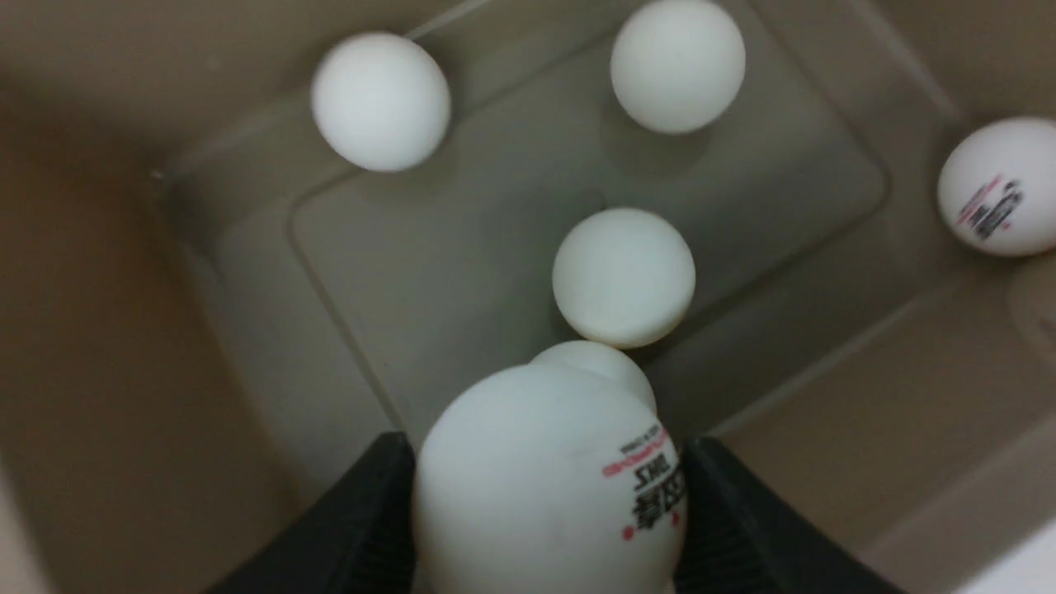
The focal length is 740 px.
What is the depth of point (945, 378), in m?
0.182
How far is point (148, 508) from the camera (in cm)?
15.6
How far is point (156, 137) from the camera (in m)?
0.222
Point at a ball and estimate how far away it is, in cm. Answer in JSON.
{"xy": [379, 85], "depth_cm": 19.7}
